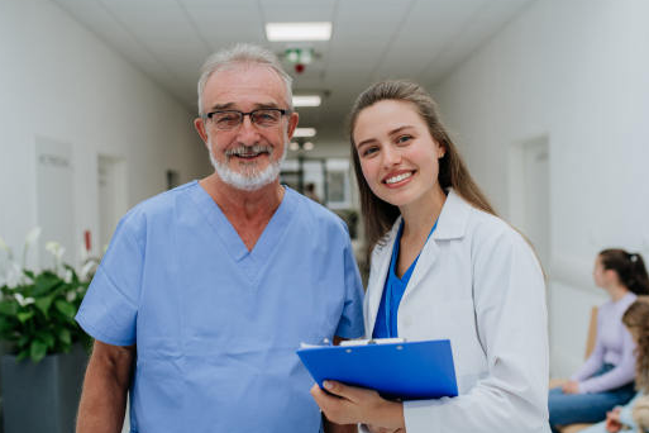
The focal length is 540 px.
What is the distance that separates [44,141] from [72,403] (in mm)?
1883

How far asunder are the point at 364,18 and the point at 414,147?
368cm

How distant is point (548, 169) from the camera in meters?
4.53

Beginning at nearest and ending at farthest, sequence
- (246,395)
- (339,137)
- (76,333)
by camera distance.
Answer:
(246,395) → (76,333) → (339,137)

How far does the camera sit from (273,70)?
131cm

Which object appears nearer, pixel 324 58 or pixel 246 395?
pixel 246 395

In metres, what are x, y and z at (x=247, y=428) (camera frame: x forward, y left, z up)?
(1.17, 0.16, -0.45)

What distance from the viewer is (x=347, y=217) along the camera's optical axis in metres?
14.0

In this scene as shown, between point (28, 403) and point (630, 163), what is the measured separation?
137 inches

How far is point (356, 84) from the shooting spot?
732 cm

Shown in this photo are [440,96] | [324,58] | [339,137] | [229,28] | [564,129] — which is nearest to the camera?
[564,129]

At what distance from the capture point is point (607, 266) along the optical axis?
2683mm

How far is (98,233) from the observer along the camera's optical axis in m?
4.89

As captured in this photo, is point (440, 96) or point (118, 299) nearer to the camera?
point (118, 299)

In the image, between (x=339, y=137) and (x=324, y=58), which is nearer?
(x=324, y=58)

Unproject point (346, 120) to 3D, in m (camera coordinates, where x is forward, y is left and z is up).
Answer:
(1.43, -0.06, 0.25)

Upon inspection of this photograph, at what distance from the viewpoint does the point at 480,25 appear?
15.9 ft

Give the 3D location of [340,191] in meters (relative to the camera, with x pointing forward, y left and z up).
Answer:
(19.71, -0.60, 0.89)

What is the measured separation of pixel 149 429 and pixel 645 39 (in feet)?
9.97

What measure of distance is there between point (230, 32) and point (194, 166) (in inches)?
194

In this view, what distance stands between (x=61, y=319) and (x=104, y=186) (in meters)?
2.95

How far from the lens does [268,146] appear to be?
1.28 m

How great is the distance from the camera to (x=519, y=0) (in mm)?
4225
